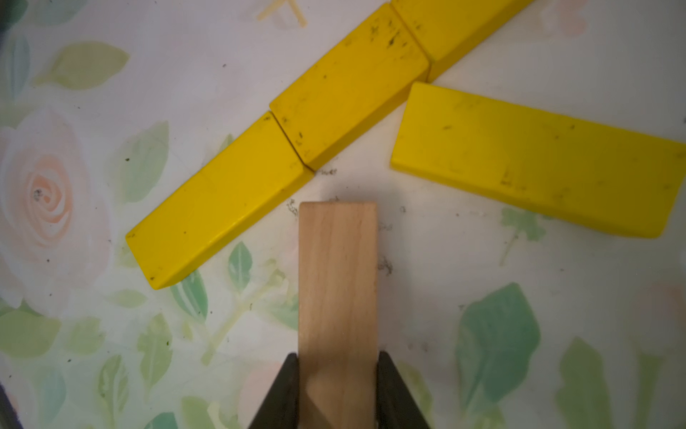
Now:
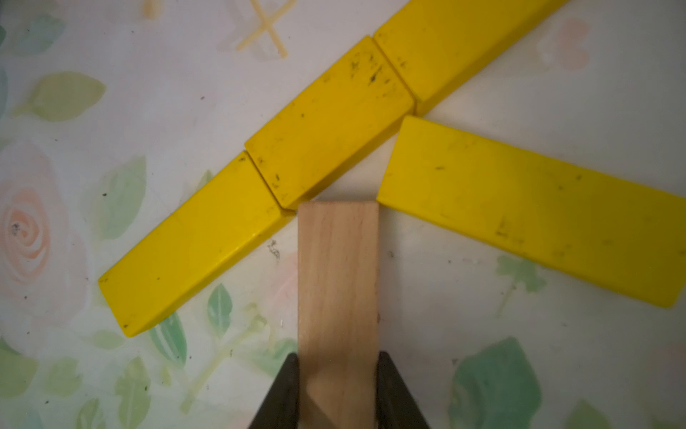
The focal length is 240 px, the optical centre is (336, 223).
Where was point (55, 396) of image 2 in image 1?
[78, 355]
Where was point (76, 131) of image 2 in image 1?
[100, 98]
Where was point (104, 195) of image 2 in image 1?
[127, 160]
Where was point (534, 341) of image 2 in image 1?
[533, 285]
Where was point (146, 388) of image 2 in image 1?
[167, 344]
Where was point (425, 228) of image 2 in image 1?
[435, 185]
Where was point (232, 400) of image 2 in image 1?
[251, 351]
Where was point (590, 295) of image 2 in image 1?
[584, 242]
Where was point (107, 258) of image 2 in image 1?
[130, 220]
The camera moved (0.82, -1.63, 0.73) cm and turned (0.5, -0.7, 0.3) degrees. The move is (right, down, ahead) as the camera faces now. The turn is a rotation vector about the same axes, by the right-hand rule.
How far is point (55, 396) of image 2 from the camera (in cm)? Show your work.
Match in image 1: (78, 355)
Lens distortion: small, but non-square pixels can throw off triangulation
Depth ≈ 13.2 cm
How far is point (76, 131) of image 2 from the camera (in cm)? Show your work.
Match in image 1: (100, 98)
Lens distortion: small, but non-square pixels can throw off triangulation
Depth ≈ 12.3 cm
